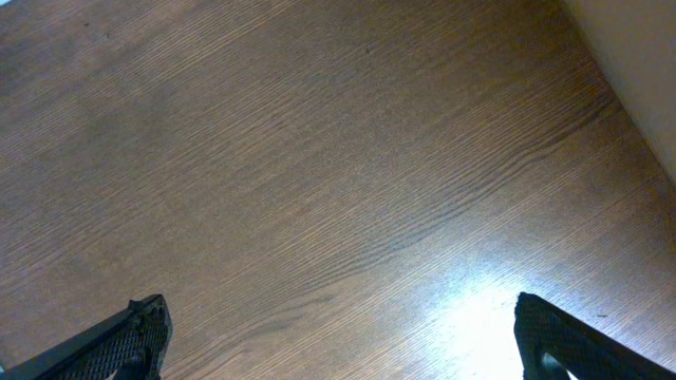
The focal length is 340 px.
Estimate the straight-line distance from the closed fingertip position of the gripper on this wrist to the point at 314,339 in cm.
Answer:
26.7

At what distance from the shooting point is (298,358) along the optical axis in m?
0.334

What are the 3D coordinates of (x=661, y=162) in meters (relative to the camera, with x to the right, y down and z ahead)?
(0.347, -0.028, 0.360)

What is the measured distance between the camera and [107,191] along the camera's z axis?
33.5 cm

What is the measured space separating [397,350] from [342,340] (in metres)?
0.056

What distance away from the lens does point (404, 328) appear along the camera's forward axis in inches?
13.36

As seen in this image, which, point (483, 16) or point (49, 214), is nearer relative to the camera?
point (49, 214)

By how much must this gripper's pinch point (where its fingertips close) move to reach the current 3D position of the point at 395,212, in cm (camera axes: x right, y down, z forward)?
(6.1, -1.1, 25.1)

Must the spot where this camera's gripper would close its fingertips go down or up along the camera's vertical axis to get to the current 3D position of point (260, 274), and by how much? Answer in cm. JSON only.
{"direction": "down", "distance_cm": 5.0}

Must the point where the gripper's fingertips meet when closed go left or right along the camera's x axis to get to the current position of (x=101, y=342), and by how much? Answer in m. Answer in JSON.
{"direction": "left", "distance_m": 0.048}

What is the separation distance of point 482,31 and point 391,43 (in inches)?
3.90

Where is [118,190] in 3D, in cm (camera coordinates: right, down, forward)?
(-21.3, 0.2, 33.6)

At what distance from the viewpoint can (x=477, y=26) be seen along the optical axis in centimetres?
36.2

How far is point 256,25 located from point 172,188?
0.610ft

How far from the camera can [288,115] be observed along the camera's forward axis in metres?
0.348

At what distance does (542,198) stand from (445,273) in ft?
0.423

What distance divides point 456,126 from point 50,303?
43.8 cm

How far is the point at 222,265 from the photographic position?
13.23 inches

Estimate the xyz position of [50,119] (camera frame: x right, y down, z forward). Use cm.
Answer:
(-28.3, -6.8, 33.7)

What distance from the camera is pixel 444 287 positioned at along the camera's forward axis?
34.3cm

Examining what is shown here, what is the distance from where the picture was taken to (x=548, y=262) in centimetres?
34.9

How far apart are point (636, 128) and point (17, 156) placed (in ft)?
2.084

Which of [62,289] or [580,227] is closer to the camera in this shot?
[62,289]

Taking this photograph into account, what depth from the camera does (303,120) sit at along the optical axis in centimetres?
34.8
